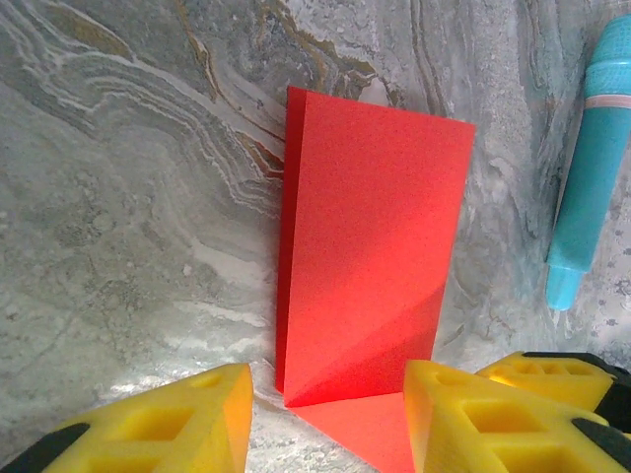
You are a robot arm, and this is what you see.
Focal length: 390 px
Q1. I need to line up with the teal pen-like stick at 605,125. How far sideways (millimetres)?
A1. right: 218

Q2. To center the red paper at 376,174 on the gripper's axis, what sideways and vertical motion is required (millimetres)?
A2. right: 17, up: 35

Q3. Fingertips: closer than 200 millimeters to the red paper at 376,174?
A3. yes

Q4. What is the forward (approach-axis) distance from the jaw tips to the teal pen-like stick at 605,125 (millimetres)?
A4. 240

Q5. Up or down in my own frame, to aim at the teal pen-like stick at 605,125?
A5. up

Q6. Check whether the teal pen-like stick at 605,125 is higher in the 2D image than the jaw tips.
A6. yes

